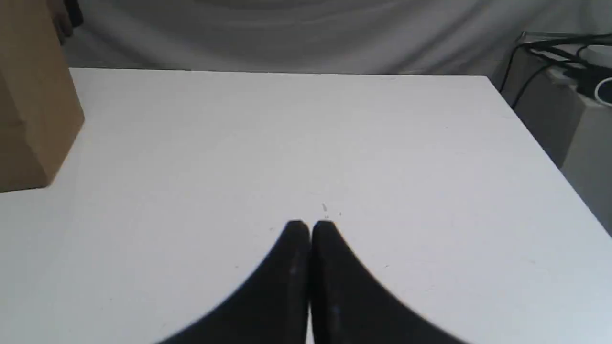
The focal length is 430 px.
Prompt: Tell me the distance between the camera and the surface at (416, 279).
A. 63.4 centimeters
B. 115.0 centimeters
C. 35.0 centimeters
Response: C.

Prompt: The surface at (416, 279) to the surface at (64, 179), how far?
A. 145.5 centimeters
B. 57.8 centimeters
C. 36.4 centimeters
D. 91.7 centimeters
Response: C.

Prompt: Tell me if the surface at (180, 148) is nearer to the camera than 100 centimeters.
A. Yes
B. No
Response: A.

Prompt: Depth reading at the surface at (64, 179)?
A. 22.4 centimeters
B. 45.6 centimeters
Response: B.

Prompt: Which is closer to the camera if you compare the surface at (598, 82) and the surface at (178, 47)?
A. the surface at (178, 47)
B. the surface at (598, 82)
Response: B.

